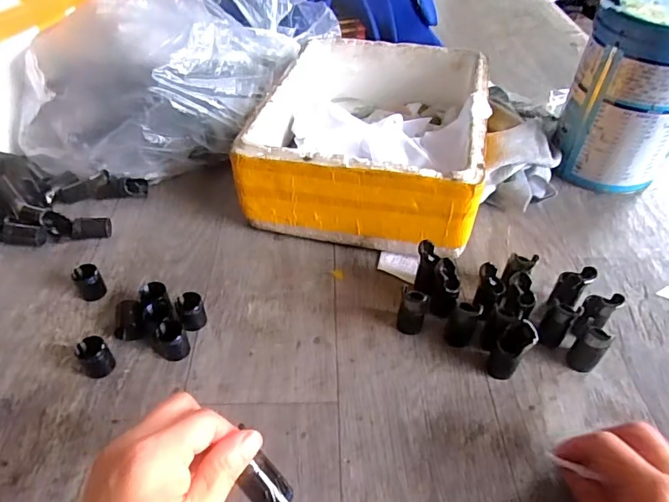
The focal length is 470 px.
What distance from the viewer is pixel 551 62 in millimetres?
813

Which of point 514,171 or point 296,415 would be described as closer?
point 296,415

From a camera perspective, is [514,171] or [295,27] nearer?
[514,171]

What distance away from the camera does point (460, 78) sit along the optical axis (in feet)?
1.95

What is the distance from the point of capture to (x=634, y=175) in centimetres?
54.2

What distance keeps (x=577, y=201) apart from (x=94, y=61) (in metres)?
0.55

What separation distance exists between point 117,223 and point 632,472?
1.617 ft

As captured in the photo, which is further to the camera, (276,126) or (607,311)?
(276,126)

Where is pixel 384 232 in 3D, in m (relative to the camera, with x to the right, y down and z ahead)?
(0.049, -0.017, 0.459)

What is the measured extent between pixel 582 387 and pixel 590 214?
23.4 cm

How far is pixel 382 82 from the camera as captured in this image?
2.056 feet

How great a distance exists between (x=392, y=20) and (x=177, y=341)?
22.42 inches

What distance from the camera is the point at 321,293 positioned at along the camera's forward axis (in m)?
0.45

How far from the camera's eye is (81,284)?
0.43 metres

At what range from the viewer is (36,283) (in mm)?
450

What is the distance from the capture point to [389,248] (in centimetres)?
47.5

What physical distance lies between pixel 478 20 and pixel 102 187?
2.664ft

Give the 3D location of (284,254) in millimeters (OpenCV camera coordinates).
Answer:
(-51, 4, 484)

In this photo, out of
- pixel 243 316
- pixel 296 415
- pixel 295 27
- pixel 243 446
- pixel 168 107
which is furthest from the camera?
pixel 295 27

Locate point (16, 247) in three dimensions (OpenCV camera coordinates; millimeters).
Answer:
(-324, -4, 481)

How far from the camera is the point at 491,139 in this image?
531 millimetres

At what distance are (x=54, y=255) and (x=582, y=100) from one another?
58.4 centimetres

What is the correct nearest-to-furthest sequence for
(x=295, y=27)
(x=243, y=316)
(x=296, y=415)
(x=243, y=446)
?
(x=243, y=446)
(x=296, y=415)
(x=243, y=316)
(x=295, y=27)
